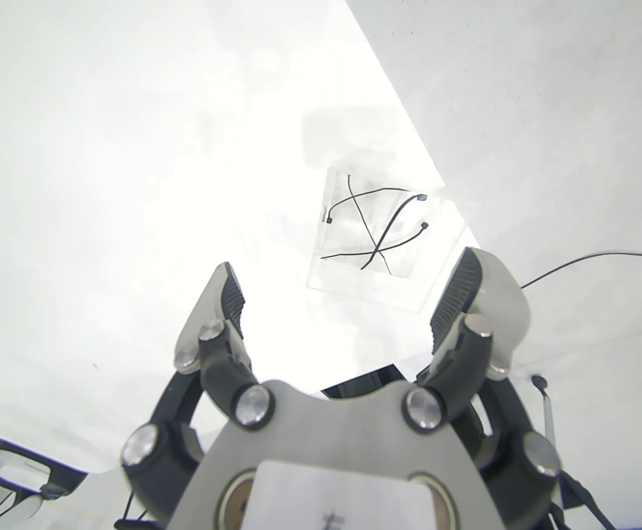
Judge whether pixel 125,129 lies more than 4in away from the camera.
A: Yes
B: No
Answer: A
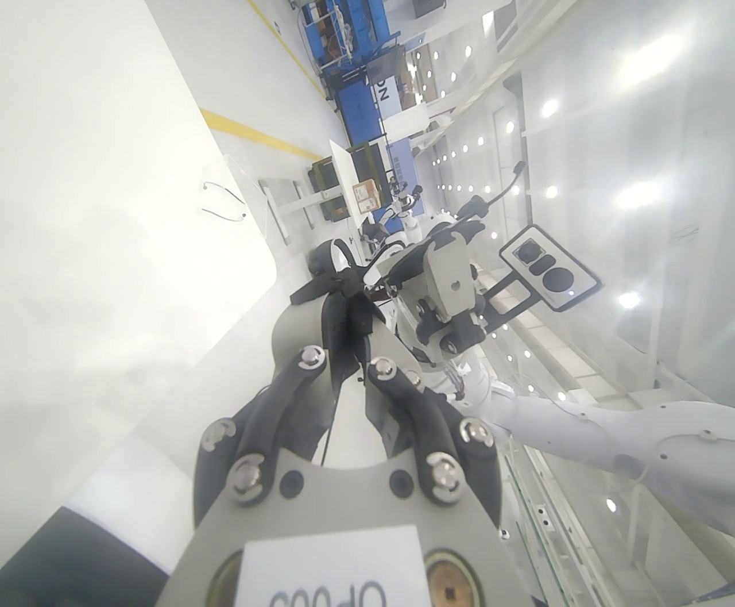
Judge whether pixel 51,33 lies more than 18in away from the camera.
A: No
B: Yes
Answer: A
